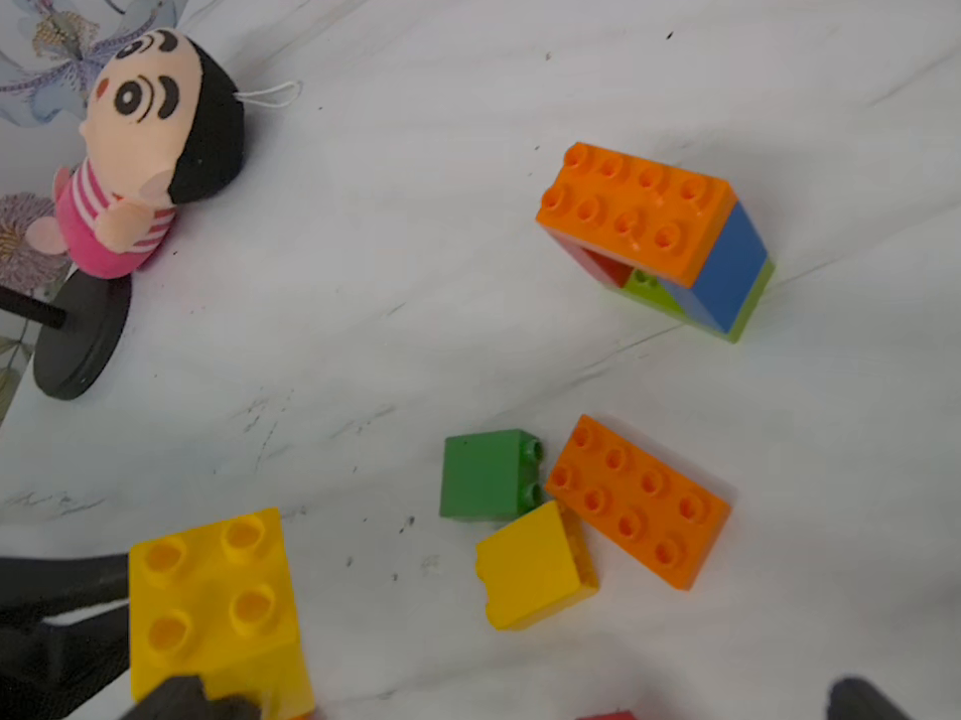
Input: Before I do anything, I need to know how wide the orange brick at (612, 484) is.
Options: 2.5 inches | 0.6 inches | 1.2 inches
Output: 1.2 inches
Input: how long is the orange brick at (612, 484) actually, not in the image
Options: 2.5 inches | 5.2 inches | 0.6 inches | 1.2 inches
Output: 2.5 inches
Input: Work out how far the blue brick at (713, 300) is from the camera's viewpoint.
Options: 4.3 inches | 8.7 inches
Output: 8.7 inches
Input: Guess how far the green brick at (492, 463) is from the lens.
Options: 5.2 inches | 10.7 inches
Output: 10.7 inches
